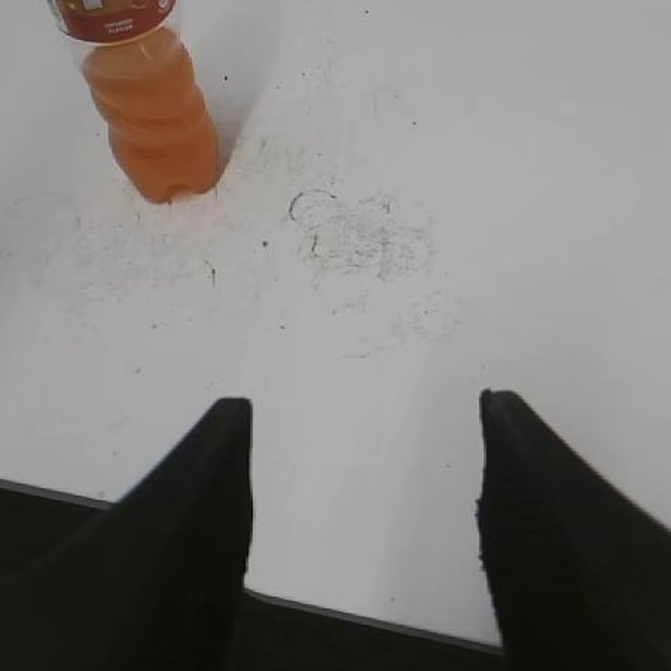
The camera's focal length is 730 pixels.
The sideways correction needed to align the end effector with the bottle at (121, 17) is 10.0 centimeters left.
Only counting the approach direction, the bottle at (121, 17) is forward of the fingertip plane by 24.0 centimeters.
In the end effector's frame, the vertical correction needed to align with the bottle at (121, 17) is 5.4 centimeters up.
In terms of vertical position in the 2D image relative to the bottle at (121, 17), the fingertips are further down.
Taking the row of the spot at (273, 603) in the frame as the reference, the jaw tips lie above it.
